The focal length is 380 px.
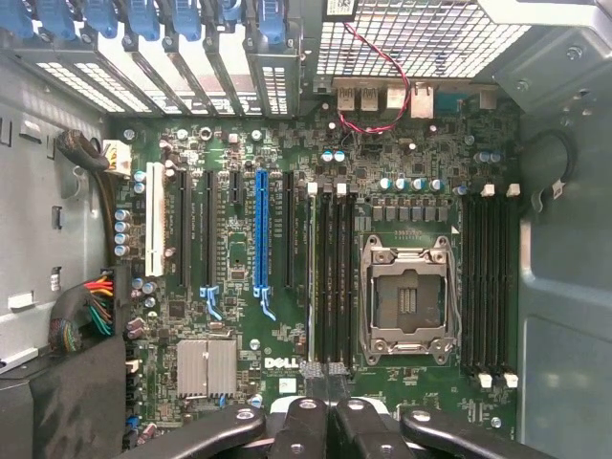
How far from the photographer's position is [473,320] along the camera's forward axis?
0.30 metres

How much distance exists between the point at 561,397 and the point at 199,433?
0.914ft

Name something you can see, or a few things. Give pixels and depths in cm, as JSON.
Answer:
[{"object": "ram", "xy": [313, 268], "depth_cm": 29.7}, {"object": "CPU socket", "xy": [404, 297], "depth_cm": 30.1}]

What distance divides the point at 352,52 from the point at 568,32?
112 millimetres

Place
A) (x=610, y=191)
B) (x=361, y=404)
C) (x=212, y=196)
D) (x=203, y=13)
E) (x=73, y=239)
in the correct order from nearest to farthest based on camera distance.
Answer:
(x=361, y=404) → (x=203, y=13) → (x=610, y=191) → (x=73, y=239) → (x=212, y=196)

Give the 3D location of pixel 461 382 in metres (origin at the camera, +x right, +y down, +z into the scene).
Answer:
(0.127, 0.122, 0.305)

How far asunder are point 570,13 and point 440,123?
0.14 meters

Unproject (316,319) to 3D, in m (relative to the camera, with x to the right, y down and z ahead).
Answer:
(0.009, 0.068, 0.299)

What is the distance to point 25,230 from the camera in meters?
0.21

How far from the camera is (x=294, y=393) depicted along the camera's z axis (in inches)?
11.82

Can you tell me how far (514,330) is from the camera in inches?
12.01

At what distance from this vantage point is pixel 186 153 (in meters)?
0.30

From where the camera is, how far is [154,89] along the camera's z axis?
245 mm

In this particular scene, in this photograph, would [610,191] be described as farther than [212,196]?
No

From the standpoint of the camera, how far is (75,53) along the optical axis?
0.627 ft

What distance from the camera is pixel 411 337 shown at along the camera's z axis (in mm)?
298

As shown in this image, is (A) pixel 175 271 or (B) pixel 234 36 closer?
(B) pixel 234 36

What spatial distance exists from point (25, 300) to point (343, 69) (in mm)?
242
